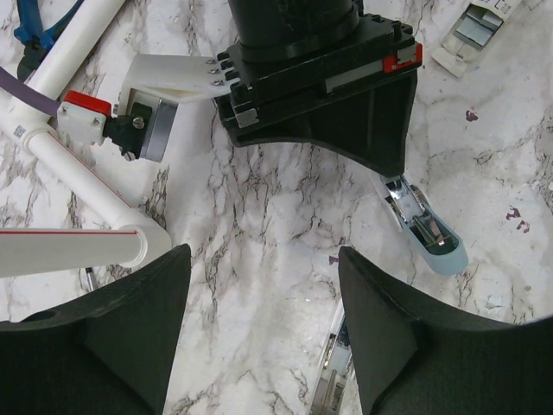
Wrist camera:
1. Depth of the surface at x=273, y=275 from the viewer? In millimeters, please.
That's 285mm.
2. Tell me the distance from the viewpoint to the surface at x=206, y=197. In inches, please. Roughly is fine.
Maybe 12in.
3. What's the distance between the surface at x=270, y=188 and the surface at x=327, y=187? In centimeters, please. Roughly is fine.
I get 5cm.
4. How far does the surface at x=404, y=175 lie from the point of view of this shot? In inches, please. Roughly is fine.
I'd say 10in.
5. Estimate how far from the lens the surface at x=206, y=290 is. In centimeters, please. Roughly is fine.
Close to 30cm.
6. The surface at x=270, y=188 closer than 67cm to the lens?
Yes
